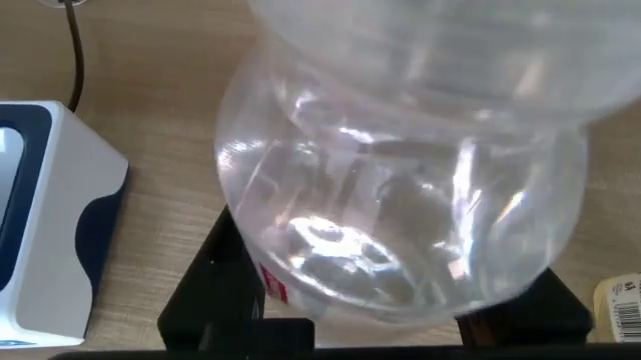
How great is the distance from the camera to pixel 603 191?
9.25 inches

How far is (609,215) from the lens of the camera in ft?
0.741

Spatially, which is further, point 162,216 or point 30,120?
point 162,216

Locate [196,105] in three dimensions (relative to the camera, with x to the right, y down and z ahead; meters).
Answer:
(-0.095, -0.058, 0.253)

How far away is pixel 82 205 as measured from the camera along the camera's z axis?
0.560 feet

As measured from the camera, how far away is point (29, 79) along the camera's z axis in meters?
0.252

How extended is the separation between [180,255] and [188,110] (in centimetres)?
11.4

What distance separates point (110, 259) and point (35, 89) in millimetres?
159

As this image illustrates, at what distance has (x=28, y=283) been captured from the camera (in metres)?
0.137

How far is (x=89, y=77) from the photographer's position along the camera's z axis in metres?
0.261

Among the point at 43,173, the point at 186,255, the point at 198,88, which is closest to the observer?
the point at 43,173

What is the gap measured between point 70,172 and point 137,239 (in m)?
0.056

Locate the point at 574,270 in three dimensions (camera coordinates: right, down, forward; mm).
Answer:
(162, 58, 206)

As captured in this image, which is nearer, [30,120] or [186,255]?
[30,120]

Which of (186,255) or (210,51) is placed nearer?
(186,255)

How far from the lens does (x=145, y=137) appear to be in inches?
9.31

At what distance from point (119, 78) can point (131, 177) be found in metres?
0.098

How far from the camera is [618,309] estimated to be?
17.4cm

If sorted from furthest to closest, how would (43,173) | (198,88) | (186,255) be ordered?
(198,88), (186,255), (43,173)

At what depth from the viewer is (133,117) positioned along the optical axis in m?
0.244

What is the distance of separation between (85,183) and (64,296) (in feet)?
0.189

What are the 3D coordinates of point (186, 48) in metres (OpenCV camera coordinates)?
(-0.116, -0.116, 0.285)

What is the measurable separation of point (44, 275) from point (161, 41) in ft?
0.720
